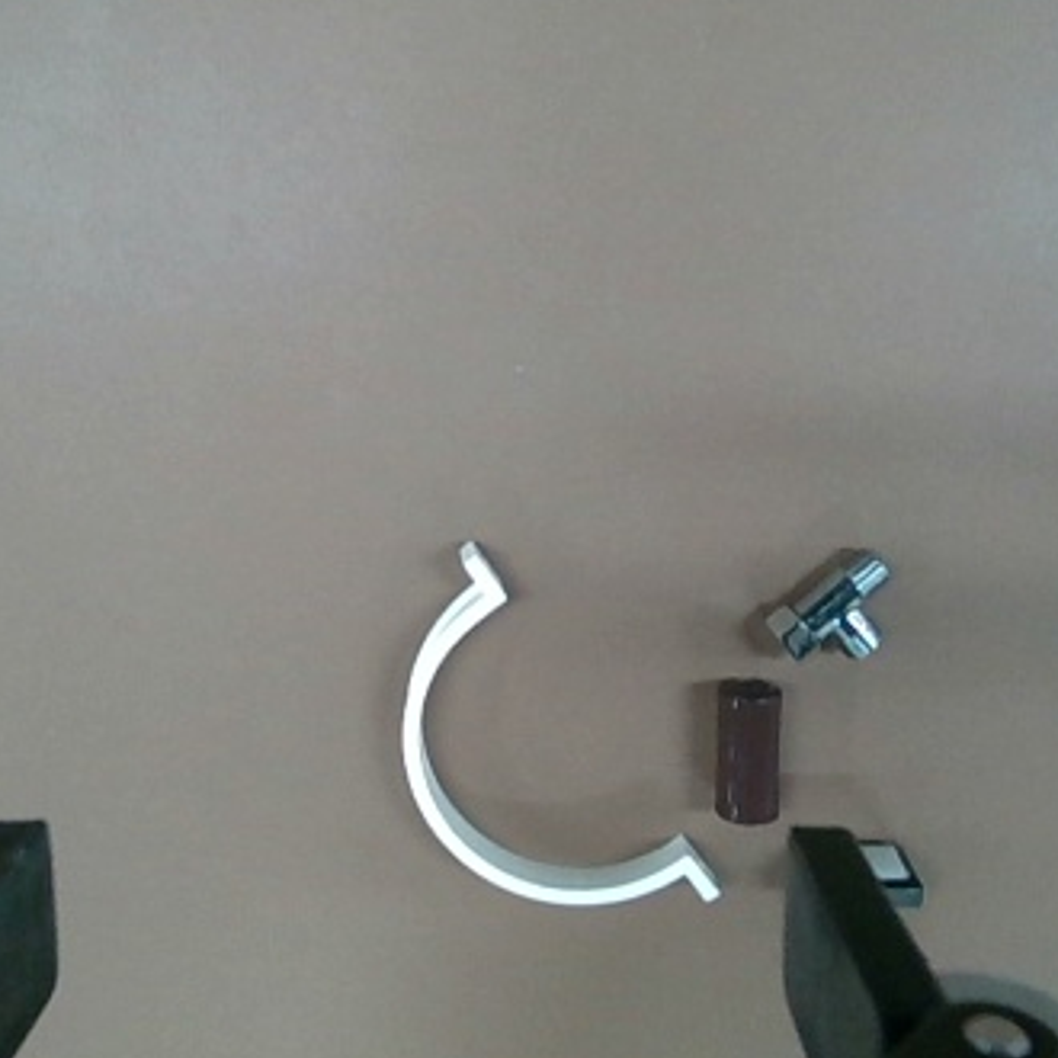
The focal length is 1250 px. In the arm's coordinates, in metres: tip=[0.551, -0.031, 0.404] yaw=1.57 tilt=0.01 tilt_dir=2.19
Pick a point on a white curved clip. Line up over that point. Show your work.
White curved clip: at (540, 880)
Spot straight below the gripper: (468, 490)
Offset right in the picture ~ 0.031 m
Offset up in the picture ~ -0.183 m
Picture right, in the arm's axes = (cos(yaw), sin(yaw)) = (cos(1.57), sin(1.57)) = (0.001, 1.000)
Picture up, in the arm's axes = (-sin(yaw), cos(yaw)) = (-1.000, 0.001)
Move = offset right * picture right + offset up * picture up = 0.031 * (0.001, 1.000) + (-0.183) * (-1.000, 0.001) = (0.183, 0.031) m
New position = tip + move = (0.551, -0.031) + (0.183, 0.031) = (0.734, 0.000) m
Distance to move = sqrt(0.183**2 + 0.031**2) = 0.186 m
Lined up before moving (within 0.02 m)? 0.186 >= 0.02, so no
